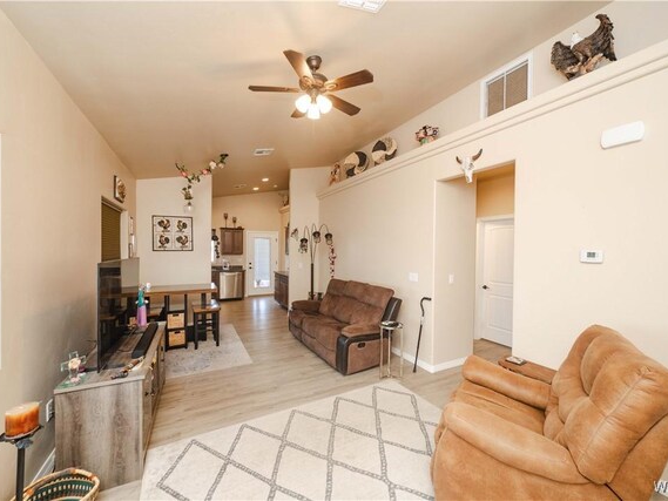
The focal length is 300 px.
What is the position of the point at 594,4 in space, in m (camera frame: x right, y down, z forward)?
(1.98, -1.87, 2.23)

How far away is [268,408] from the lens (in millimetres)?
2859

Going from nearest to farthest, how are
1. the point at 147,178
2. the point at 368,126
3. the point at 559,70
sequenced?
the point at 559,70, the point at 368,126, the point at 147,178

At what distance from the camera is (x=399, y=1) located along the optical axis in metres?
2.07

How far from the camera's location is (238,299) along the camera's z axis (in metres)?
8.95

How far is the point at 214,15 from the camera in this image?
2.03 metres

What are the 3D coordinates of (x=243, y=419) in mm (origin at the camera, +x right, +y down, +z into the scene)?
(-782, 1478, 2677)

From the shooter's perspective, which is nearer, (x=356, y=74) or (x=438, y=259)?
(x=356, y=74)

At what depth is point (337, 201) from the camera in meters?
6.02

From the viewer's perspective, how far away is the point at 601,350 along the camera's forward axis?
1.53 m

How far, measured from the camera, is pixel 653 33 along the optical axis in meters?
2.03

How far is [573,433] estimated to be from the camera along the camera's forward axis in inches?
51.2

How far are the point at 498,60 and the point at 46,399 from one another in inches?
184

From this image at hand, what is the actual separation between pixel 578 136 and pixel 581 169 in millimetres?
252

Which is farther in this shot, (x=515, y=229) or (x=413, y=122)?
(x=413, y=122)

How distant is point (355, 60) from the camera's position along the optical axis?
271cm

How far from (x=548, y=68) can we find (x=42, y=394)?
4.70 meters

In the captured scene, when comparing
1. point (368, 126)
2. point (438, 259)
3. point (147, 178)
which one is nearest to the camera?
point (438, 259)

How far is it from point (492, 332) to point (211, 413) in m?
4.23

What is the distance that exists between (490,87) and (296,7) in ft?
7.28

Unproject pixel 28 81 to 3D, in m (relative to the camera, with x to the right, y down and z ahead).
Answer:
(-1.96, -1.09, 2.02)

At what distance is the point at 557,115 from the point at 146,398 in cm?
379

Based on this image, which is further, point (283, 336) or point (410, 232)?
point (283, 336)
